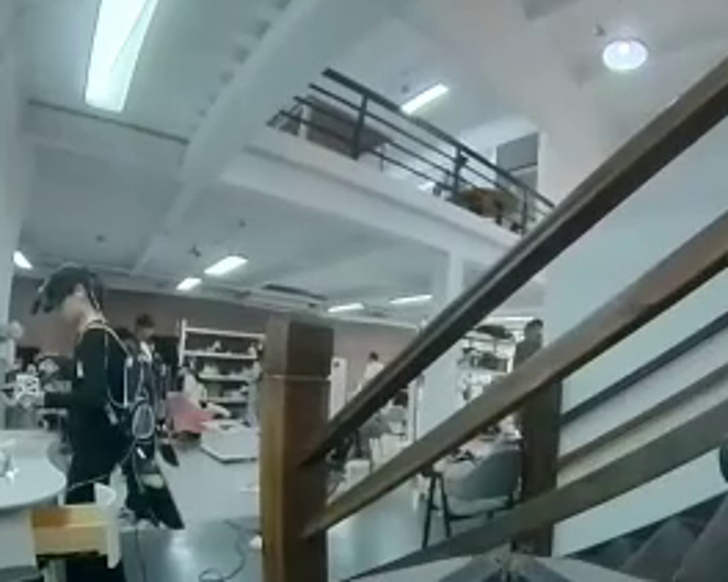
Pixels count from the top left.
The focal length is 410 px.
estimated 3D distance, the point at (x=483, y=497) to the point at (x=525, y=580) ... 214 cm
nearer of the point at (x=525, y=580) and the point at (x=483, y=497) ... the point at (x=525, y=580)
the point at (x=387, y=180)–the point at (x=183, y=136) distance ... 170 cm
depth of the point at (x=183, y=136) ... 305 cm
